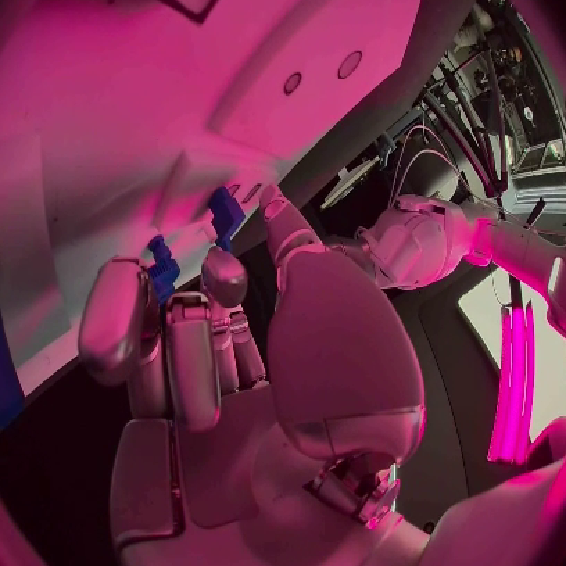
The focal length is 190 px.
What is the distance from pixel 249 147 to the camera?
10.8 cm

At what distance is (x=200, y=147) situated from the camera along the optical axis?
0.078 metres

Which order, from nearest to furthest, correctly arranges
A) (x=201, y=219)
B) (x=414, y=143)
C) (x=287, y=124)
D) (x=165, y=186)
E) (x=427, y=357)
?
(x=165, y=186) → (x=287, y=124) → (x=201, y=219) → (x=414, y=143) → (x=427, y=357)

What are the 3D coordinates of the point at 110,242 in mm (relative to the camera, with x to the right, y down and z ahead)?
(-94, -18, 75)

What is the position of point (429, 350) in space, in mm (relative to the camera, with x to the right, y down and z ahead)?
(1550, 567, 1599)

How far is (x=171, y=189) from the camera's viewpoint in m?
0.084

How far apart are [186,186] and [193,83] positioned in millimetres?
52

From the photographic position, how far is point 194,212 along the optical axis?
123mm

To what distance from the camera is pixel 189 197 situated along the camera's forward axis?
0.102 meters

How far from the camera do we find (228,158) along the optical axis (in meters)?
0.101

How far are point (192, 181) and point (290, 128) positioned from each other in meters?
0.075

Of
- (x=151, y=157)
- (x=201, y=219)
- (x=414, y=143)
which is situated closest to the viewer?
(x=151, y=157)

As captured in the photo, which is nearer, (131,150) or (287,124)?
(131,150)

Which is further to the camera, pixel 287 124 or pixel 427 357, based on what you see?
pixel 427 357

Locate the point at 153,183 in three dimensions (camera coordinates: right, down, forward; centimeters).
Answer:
(-6.3, -3.9, 7.3)

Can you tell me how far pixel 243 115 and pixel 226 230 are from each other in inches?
2.21

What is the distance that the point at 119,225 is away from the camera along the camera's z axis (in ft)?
0.240

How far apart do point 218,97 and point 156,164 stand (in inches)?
1.42

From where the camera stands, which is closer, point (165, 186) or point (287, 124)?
point (165, 186)

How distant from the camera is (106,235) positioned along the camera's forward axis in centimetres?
6.8

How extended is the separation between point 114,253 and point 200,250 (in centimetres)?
13.1

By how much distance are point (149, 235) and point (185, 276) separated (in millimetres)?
163

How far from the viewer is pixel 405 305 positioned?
234.0 cm
